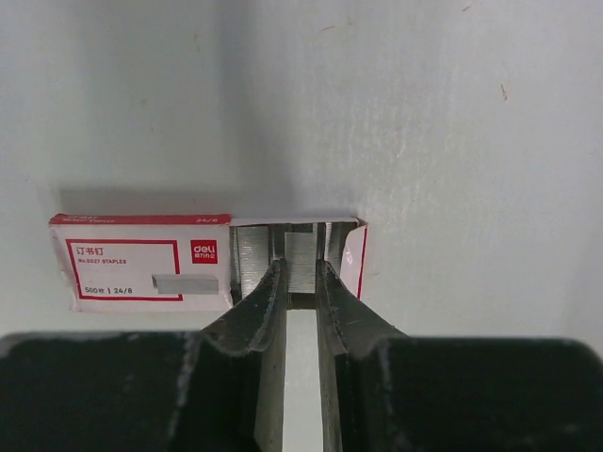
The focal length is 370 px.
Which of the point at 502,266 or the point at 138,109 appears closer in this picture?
the point at 138,109

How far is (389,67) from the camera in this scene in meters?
0.131

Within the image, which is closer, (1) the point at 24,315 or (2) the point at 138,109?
(2) the point at 138,109

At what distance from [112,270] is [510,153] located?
16.2 centimetres

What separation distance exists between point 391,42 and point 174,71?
3.03 inches

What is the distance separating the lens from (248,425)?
6.0cm

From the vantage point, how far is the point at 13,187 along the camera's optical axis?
0.142 meters

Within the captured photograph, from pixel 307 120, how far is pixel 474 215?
0.079 m

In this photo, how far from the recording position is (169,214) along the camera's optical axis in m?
0.147

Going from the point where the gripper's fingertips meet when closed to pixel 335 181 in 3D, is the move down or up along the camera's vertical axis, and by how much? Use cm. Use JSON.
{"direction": "up", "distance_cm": 3.5}

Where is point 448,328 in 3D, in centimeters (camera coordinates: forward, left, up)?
(17.1, -6.7, -4.7)

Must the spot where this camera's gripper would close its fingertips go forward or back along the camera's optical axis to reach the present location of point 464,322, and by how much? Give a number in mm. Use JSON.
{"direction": "forward", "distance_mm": 21}

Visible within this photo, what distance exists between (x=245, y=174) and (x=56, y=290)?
9.8 centimetres

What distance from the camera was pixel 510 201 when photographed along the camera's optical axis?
15.0 cm

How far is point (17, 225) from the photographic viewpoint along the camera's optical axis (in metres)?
0.147

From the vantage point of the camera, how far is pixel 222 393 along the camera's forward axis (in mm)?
46

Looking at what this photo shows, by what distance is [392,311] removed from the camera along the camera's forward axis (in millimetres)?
167

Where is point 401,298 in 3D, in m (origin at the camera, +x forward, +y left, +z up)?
(0.165, -0.043, -0.032)

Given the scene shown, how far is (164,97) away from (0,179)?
0.239ft

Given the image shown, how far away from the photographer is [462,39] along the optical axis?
0.129 m

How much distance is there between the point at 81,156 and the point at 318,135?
0.090 m

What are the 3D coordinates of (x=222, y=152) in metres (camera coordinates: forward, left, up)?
(0.139, 0.031, 0.029)

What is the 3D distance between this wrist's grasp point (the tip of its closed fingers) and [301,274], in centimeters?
0.3

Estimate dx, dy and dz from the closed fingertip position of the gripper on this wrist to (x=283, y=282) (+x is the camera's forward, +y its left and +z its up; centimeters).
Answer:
(-3.0, 0.6, -0.1)
